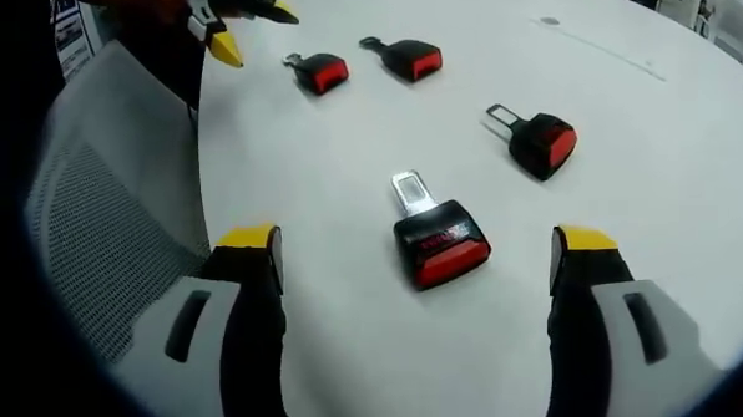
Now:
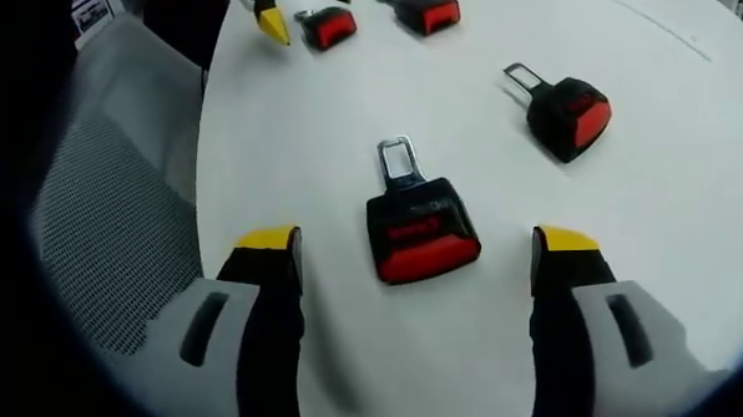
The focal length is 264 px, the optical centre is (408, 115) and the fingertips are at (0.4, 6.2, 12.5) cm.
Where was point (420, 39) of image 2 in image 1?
[409, 84]
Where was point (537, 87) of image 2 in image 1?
[515, 123]
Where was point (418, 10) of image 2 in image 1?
[407, 59]
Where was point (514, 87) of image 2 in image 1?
[495, 125]
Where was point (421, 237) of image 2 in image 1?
[446, 245]
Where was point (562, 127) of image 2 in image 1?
[539, 154]
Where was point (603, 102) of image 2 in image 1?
[570, 130]
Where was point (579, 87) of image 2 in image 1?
[549, 121]
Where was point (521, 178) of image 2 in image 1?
[509, 196]
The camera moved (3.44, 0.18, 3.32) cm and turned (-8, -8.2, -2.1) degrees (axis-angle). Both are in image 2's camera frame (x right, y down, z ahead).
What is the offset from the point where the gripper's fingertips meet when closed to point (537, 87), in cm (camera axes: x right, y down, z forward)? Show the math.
Match in image 1: (515, 123)
Lens distortion: too large to triangulate
Estimated depth: about 18.2 cm
Right of the camera: about 9.8 cm
Down from the camera: about -2.1 cm
From the fingertips = (right, down, depth) - fingertips = (9.8, -2.1, 18.2) - (0.4, 6.2, 12.5) = (9.4, -8.3, 5.7) cm
Between the fingers? no
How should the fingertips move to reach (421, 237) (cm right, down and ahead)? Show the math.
Match in image 1: (446, 245)
Lens distortion: small
With the camera's turn undone = (446, 245) rotated by (8, 8.2, 2.1) degrees = (478, 207)
Shift in x = 478 - 421 = 57 px
Pixels from centre = 478 - 408 = 70 px
Depth = (focal length * move right - pixels from centre * move ahead) / shift = (264 * 3.44 - 70 * 3.32) / 57 = (908.16 - 232.4) / 57 = 675.76 / 57 = 11.9 cm
Right of the camera: about 0.7 cm
Down from the camera: about 6.0 cm
From the fingertips = (right, down, depth) - fingertips = (0.7, 6.0, 11.9) - (0.4, 6.2, 12.5) = (0.3, -0.2, -0.6) cm
Between the fingers? yes
